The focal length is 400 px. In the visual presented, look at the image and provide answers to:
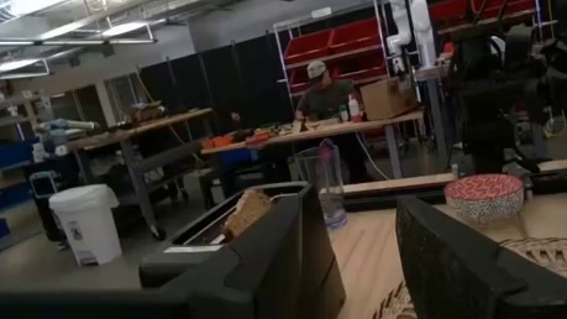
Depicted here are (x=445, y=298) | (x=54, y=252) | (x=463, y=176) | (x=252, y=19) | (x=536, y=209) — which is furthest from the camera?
(x=252, y=19)

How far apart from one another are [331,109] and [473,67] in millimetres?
2675

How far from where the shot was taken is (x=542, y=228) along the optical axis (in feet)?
1.78

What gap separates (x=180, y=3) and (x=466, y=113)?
17.133 ft

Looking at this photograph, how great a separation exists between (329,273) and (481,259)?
43.5 cm

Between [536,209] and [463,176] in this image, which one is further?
[463,176]

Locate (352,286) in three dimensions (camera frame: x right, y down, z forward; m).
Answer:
(0.095, 0.171, 0.540)

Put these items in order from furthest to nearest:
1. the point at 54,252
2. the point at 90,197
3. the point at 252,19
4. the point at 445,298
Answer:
the point at 252,19, the point at 54,252, the point at 90,197, the point at 445,298

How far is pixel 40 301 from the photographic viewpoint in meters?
0.04

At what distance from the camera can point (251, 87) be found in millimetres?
4887

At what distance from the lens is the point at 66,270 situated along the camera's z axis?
3.40m

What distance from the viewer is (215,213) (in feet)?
1.57

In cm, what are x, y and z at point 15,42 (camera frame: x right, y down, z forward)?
(-329.0, -144.7, 517.2)

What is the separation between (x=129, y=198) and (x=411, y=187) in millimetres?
3349

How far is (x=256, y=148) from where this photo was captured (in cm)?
330.0

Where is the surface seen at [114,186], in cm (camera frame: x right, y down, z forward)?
(-152.3, 23.7, 378.4)

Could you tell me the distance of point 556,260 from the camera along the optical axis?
1.479ft

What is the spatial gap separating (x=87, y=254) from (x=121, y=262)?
1.050 feet

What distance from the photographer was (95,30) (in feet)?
17.22

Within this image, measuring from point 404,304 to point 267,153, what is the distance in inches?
114.46

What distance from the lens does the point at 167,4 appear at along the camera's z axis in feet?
17.16

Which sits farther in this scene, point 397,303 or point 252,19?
point 252,19

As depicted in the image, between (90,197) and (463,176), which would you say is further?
(90,197)
